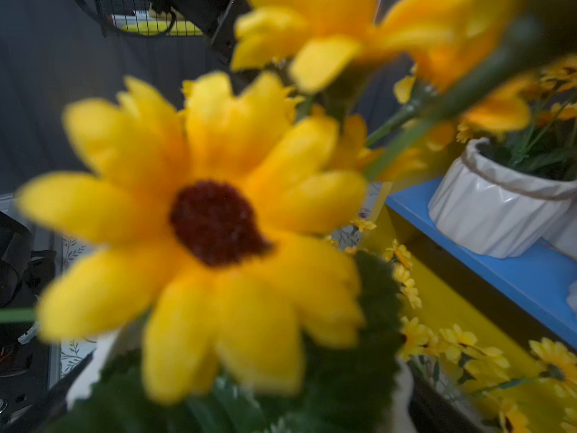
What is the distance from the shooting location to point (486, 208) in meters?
0.282

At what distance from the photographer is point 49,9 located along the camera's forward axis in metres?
0.315

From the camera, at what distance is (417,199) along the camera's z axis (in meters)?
0.362

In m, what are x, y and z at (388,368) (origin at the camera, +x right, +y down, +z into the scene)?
(0.021, 0.031, 0.061)

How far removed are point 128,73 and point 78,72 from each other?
0.256ft

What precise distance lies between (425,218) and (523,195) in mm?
88

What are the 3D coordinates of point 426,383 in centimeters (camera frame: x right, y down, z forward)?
(4.0, 4.6, 8.5)

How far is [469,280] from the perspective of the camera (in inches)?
18.00

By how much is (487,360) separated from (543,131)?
0.207m

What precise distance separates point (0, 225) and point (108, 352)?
287 millimetres

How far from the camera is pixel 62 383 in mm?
63

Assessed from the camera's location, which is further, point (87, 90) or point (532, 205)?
point (87, 90)

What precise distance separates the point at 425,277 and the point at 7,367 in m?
0.560

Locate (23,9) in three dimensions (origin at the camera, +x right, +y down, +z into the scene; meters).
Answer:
(-0.371, -0.272, 0.300)

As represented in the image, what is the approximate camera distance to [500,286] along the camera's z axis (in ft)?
0.946

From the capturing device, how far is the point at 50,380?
245 mm

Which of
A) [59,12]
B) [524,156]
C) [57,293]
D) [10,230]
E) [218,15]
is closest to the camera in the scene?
[57,293]

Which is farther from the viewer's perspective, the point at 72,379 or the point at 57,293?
the point at 72,379

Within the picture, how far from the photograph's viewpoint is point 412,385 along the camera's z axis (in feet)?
0.228

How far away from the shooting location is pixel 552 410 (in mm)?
339

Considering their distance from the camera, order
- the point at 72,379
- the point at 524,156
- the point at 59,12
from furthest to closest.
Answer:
the point at 59,12 > the point at 524,156 > the point at 72,379

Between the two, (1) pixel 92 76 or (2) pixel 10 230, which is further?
(1) pixel 92 76

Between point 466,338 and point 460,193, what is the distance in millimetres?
148
